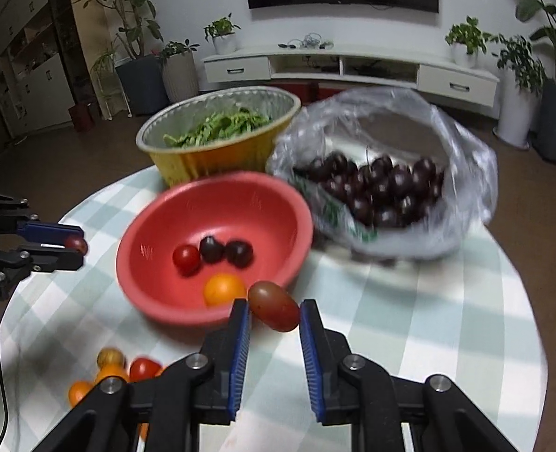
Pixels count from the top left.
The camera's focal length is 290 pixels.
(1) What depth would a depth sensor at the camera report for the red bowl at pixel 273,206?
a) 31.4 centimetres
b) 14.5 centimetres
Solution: a)
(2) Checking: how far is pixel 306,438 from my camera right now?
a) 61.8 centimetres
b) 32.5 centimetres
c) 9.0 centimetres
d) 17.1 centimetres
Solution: d)
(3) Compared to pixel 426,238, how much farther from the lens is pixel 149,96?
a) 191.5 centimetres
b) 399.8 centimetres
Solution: a)
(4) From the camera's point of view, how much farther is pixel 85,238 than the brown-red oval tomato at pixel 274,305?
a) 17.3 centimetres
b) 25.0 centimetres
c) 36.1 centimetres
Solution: b)
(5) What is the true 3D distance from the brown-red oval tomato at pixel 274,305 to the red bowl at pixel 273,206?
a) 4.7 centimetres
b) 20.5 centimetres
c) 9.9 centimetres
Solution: b)
